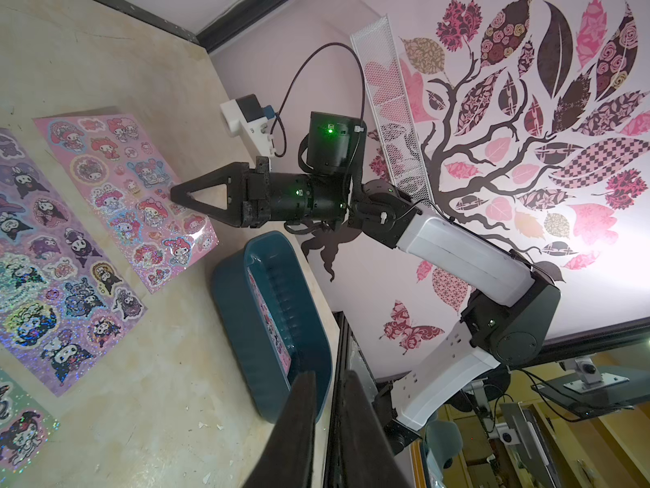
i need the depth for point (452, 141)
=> 633 millimeters
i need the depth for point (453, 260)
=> 346 millimeters
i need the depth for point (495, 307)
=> 372 millimeters
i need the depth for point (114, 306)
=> 235 millimeters
